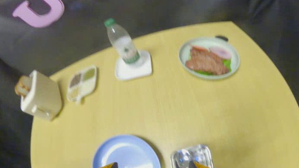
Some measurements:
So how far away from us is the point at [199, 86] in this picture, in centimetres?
40.5 centimetres.
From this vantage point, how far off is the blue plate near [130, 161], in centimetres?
31.3 centimetres.
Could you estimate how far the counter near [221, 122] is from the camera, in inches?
12.4 inches.
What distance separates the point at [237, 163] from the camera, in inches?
9.1 inches.
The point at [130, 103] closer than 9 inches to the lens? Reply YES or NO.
NO.
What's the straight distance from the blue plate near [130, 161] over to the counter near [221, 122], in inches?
10.5 inches.
